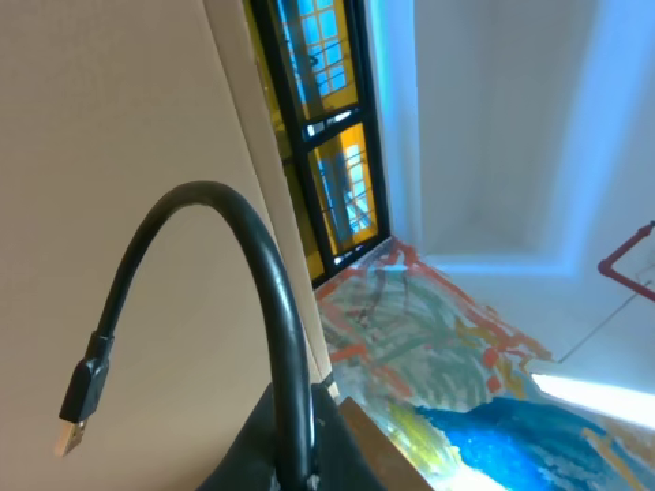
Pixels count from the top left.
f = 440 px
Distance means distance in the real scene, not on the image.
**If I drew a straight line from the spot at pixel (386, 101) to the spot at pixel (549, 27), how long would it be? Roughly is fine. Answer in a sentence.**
The straight-line distance between the spot at pixel (386, 101) and the spot at pixel (549, 27) is 92 centimetres.

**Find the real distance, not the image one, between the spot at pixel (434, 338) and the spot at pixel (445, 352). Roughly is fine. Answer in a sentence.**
distance from the spot at pixel (434, 338) to the spot at pixel (445, 352) is roughly 12 centimetres

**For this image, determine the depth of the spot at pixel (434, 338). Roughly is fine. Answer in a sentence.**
The z-distance from the camera to the spot at pixel (434, 338) is 291 centimetres.

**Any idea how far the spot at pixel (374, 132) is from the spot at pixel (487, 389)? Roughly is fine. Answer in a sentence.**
Going straight from the spot at pixel (374, 132) to the spot at pixel (487, 389) covers 177 centimetres.

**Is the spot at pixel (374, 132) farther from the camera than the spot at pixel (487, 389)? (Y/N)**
Y

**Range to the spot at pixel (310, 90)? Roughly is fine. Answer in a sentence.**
From the viewpoint of this photo, the spot at pixel (310, 90) is 274 centimetres away.

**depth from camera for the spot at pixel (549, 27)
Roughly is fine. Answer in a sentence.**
Looking through the camera, the spot at pixel (549, 27) is about 211 centimetres away.

